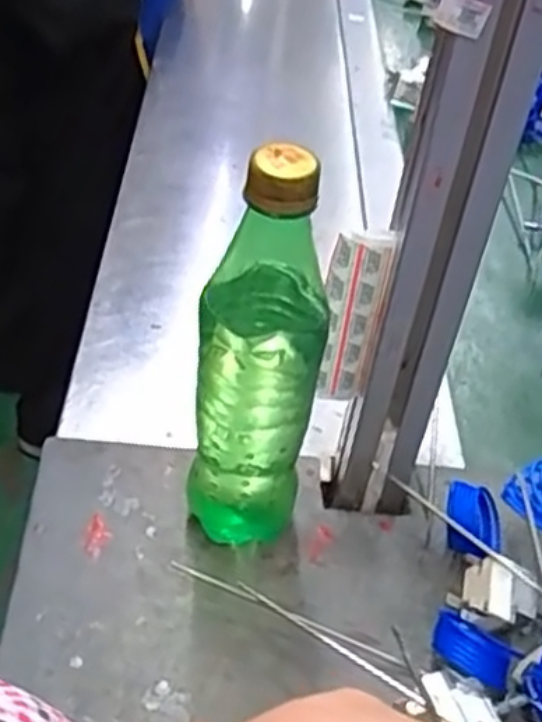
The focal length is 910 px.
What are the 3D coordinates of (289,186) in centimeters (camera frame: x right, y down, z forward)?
(0.8, -7.0, 36.8)

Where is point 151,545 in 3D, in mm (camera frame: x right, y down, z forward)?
(-68, 104, 520)

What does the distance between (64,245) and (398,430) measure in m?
0.793

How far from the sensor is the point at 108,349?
2.113 ft

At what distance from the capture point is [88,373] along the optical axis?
0.628 metres

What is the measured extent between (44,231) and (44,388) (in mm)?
324

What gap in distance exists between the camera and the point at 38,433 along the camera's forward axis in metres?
1.459

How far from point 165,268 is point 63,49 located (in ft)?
1.450

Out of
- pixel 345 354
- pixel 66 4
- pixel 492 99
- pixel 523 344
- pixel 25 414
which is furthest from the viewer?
pixel 25 414

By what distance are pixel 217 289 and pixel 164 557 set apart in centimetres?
16.6

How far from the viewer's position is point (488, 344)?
757mm

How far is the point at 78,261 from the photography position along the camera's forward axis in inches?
47.57

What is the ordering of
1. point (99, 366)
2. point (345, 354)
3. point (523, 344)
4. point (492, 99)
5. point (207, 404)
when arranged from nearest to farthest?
point (492, 99) < point (207, 404) < point (345, 354) < point (99, 366) < point (523, 344)

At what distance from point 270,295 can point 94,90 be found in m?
0.693

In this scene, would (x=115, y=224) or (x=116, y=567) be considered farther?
(x=115, y=224)

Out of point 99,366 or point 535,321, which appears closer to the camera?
point 99,366

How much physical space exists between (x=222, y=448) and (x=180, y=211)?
1.161 ft

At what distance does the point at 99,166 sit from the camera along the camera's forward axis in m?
1.061

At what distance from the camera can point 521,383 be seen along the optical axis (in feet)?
2.356

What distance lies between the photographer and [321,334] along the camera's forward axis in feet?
1.439

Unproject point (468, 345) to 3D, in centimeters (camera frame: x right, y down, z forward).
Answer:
(16.5, -1.3, 76.2)

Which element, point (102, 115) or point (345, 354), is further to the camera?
point (102, 115)

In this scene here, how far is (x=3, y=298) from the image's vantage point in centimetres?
140.9
